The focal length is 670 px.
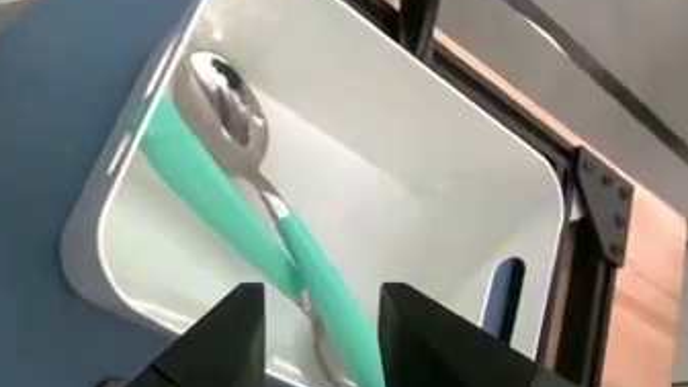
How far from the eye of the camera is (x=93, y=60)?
0.278 m

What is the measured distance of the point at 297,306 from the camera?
29.2 centimetres

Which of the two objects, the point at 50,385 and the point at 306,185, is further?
the point at 306,185

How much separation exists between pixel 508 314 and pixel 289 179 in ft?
0.398

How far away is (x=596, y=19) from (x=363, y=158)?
6.490ft

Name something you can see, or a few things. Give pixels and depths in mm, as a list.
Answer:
- teal-handled spoon [322,281]: 282 mm
- white bin [332,166]: 337 mm

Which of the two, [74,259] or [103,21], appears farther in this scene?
[103,21]

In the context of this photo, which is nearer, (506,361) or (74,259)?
(506,361)

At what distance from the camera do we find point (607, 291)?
455mm

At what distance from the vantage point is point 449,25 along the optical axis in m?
1.708

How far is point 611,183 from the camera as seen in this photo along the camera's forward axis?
462 millimetres

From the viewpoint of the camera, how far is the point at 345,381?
0.308 m

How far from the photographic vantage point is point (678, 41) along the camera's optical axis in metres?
2.376

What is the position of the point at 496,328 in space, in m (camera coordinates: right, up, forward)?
(0.071, -0.064, 0.321)

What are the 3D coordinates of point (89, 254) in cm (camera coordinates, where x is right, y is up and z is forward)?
(-8.1, -2.0, 20.5)

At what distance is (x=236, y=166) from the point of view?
288 mm

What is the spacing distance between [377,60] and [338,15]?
2.8cm

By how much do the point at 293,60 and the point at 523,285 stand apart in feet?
0.488
